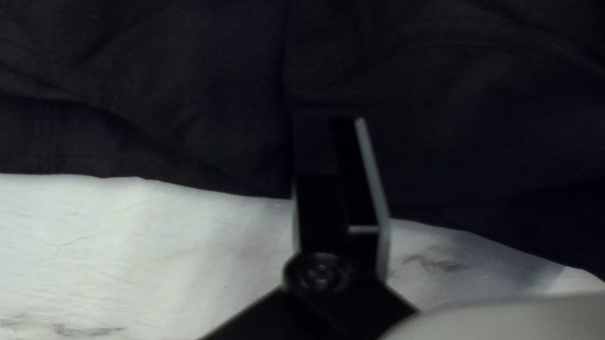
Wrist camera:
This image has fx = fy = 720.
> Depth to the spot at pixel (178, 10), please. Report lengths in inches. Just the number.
8.5
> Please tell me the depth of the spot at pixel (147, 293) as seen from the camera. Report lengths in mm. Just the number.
287
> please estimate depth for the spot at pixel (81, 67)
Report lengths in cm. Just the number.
21.3
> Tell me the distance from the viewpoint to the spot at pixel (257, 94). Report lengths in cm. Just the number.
23.4
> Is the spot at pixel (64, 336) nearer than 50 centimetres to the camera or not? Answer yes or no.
Yes.
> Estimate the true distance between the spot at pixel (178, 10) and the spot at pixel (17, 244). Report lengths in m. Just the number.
0.108
